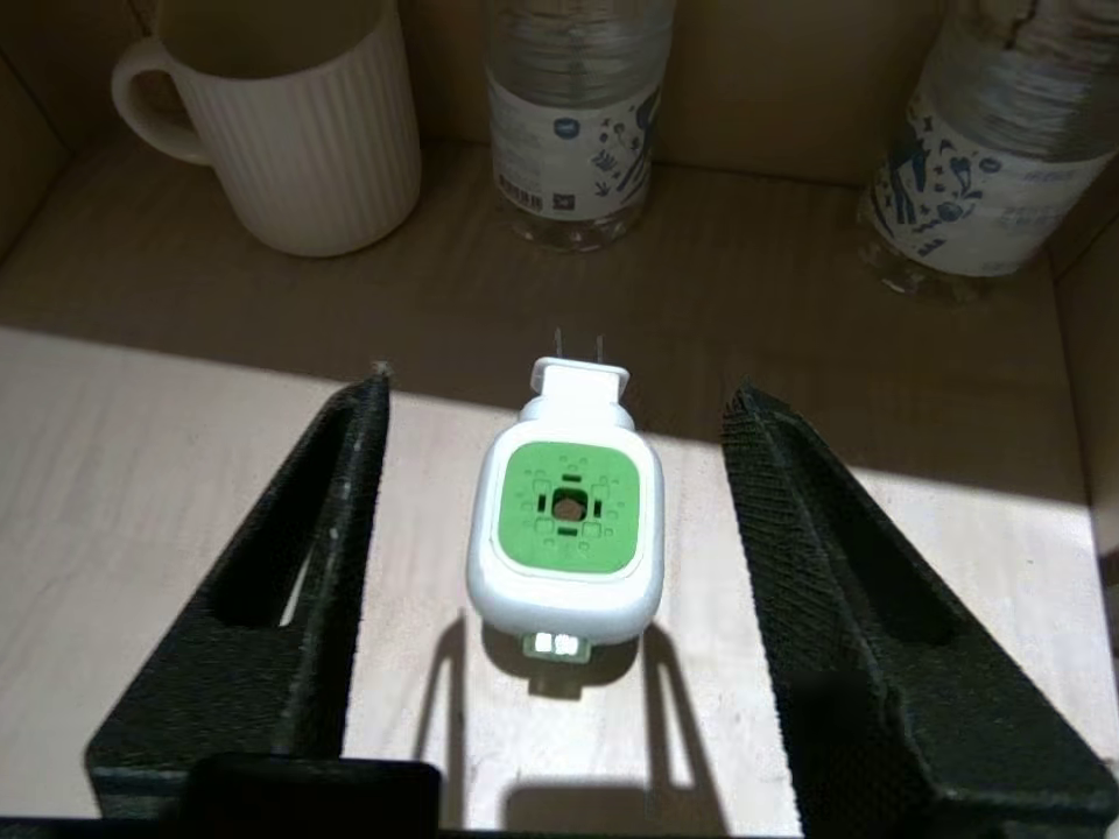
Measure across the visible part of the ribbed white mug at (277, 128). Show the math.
Actual span ≈ 12.2 cm
Edges: (132, 128), (416, 128)
Span in pixels = 416 - 132 = 284 px
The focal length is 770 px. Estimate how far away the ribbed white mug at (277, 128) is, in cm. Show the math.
Distance from the camera = focal length × actual span / span in pixels = 770 × 12.2 / 284 = 33.1 cm
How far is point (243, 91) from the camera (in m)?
0.27
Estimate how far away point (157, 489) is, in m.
0.29
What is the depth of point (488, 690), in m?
0.25
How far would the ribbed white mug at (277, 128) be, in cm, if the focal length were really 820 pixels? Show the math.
Distance from the camera = focal length × actual span / span in pixels = 820 × 12.2 / 284 = 35.2 cm
